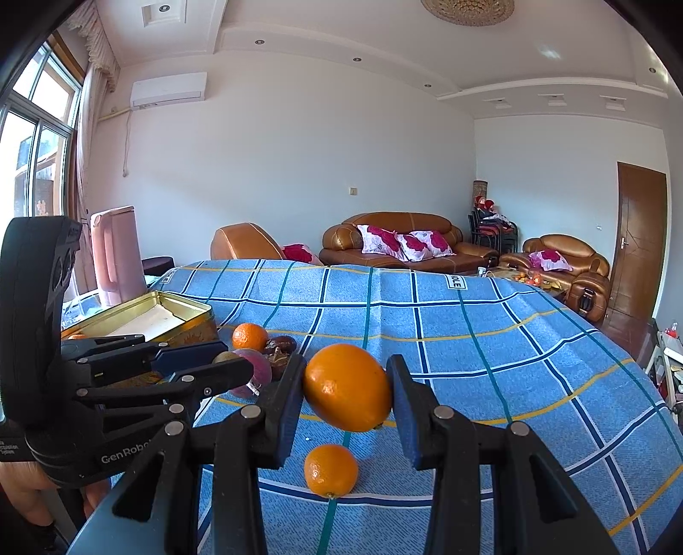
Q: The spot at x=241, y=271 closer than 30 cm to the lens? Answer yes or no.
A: no
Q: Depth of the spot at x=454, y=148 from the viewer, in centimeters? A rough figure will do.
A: 349
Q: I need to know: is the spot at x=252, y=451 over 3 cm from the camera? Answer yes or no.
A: yes
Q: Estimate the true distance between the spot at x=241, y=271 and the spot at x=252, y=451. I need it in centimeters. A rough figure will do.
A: 49
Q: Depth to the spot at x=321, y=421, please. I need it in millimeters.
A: 215
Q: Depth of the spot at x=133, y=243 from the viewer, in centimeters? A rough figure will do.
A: 46
